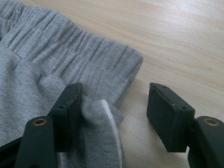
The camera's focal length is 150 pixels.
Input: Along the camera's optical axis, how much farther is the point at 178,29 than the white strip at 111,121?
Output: 5.9 centimeters.
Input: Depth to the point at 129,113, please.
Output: 11.7 centimeters.
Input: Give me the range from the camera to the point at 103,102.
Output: 9.0 centimeters.
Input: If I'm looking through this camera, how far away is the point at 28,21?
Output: 12.6 centimeters.
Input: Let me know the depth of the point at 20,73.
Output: 9.6 centimeters.
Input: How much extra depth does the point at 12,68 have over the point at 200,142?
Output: 3.7 centimeters.
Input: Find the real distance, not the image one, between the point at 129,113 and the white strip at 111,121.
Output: 3.3 centimeters.
